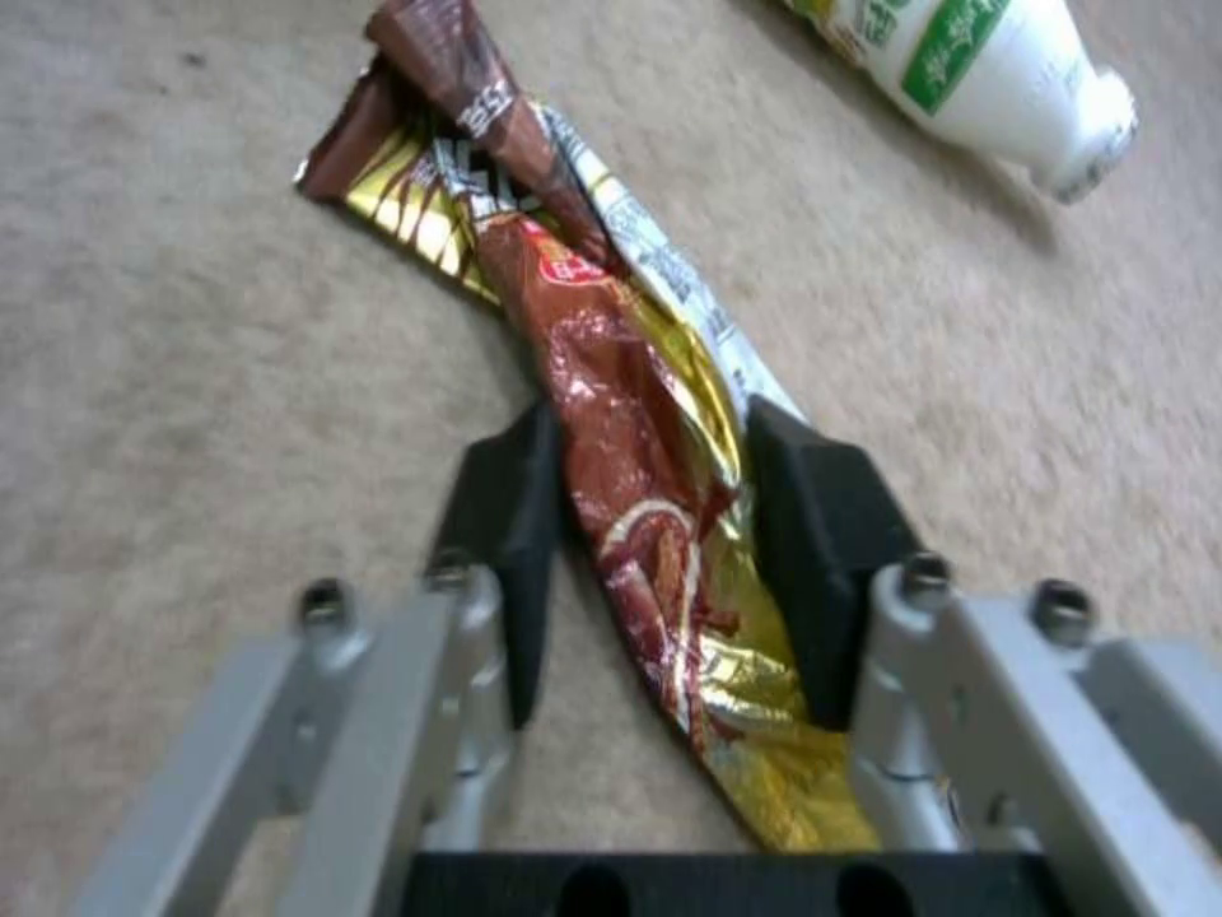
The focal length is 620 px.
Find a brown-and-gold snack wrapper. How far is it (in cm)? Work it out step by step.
Pixel: (651, 373)
Endpoints: (564, 470), (748, 343)
Span in the image = sqrt((748 - 564)^2 + (470 - 343)^2) = 224 px
Actual span ≈ 4.7 cm
Distance from the camera = focal length * actual span / span in the image = 620 * 4.7 / 224 = 13.0 cm
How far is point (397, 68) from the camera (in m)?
0.14
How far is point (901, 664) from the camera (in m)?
0.09
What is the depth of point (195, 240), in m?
0.14
